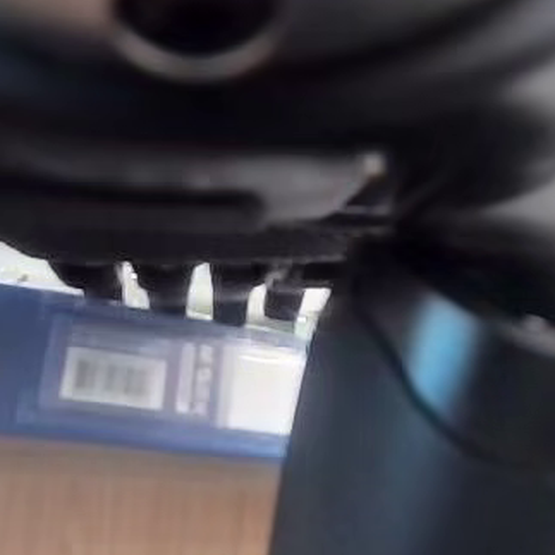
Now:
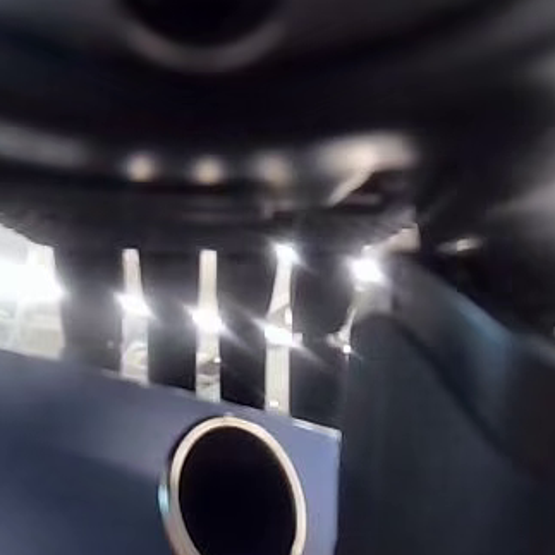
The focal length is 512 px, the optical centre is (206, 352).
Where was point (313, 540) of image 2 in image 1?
hidden
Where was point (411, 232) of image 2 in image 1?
moved
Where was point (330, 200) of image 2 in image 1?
on the gripper
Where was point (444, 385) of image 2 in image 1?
on the gripper
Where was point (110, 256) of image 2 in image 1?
on the gripper
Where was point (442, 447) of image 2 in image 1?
on the gripper
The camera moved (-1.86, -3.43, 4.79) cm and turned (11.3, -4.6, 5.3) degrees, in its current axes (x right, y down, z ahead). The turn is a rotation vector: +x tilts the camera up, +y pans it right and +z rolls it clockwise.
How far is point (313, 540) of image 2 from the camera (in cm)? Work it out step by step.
Match in image 1: hidden, so can't triangulate
Depth ≈ 10.0 cm
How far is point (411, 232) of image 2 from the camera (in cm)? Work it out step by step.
Match in image 1: it moved, so can't triangulate
Depth ≈ 6.0 cm
